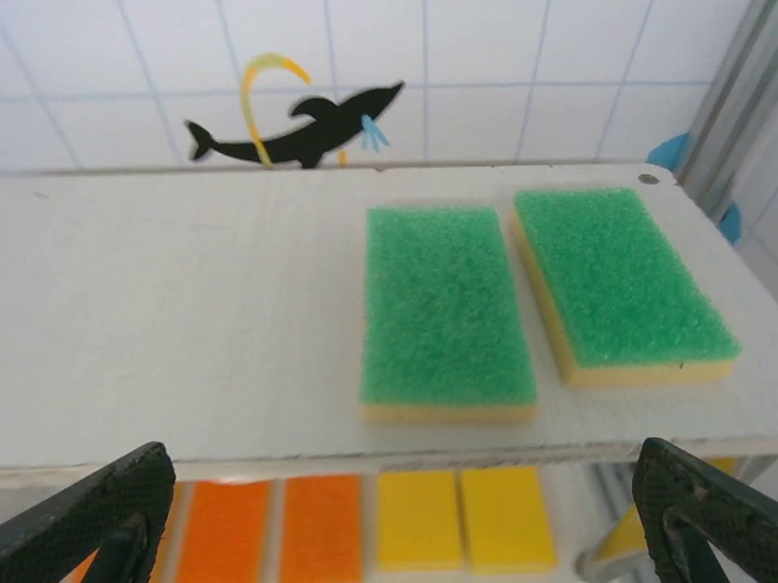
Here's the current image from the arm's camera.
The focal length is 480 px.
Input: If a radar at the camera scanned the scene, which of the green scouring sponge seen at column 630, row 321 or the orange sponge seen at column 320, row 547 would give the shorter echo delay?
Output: The green scouring sponge.
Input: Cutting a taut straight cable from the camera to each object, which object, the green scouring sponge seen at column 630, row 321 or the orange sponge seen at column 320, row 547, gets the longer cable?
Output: The orange sponge.
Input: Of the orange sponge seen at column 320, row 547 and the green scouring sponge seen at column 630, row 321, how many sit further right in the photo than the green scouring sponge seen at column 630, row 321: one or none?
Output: None.
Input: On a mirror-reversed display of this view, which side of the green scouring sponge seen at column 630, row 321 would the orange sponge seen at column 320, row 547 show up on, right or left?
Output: Right.
